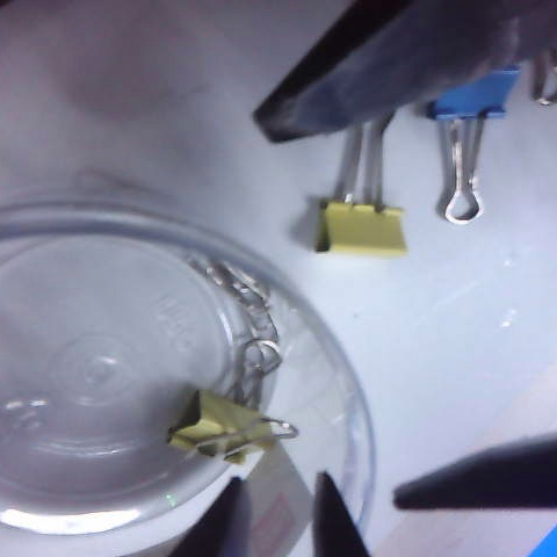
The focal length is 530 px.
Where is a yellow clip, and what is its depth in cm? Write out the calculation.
Position in the image: (216, 426)
Opposite edges: (223, 455), (243, 407)
Size in the image = sqrt((243 - 223)^2 + (455 - 407)^2) = 52 px
True size: about 1.5 cm
Depth = focal length * true size / size in the image = 530 * 1.5 / 52 = 15.3 cm
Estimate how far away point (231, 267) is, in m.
0.15
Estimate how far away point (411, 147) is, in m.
0.16
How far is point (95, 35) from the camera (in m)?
0.12
